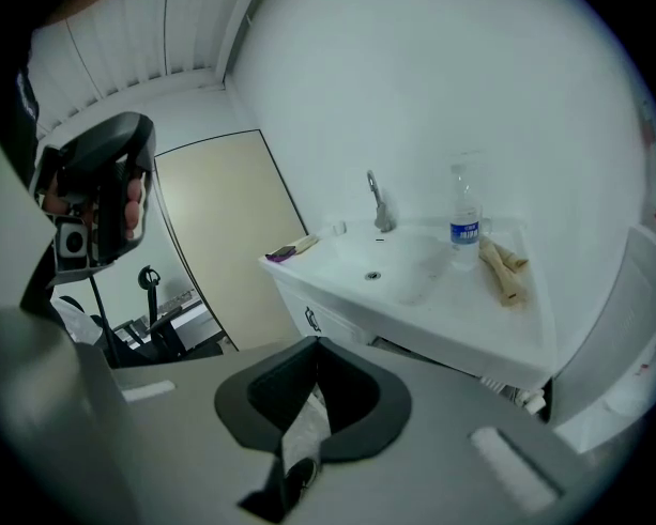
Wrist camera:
Q1. Guess how far the cabinet handle at x=313, y=320 is from the lens. Round it. Tell me briefly.
A1. Maybe 68 cm.

Q2. Tell me the depth offset from the beige door at x=229, y=234 to the spot at pixel x=184, y=302. Round it. Tell me briefly.
A2. Something like 47 cm.

Q3. Please tell me the depth of the spot at pixel x=318, y=132 as seen from the camera. Round it. Tell me briefly.
A3. Roughly 71 cm.

Q4. does the camera sit more than 50 cm from the spot at pixel x=275, y=249
A4. yes

Q5. From the camera, how far is the spot at pixel x=304, y=157? Round it. Answer in a sentence.
A5. The depth is 89 cm.

Q6. I want to know how far the spot at pixel x=281, y=315 is from the camera. Round it. Answer in a sentence.
A6. It's roughly 117 cm from the lens.

Q7. Calculate the distance from the cabinet handle at x=313, y=320 to the spot at pixel x=184, y=302. Round it. Answer in a sentence.
A7. I get 178 cm.

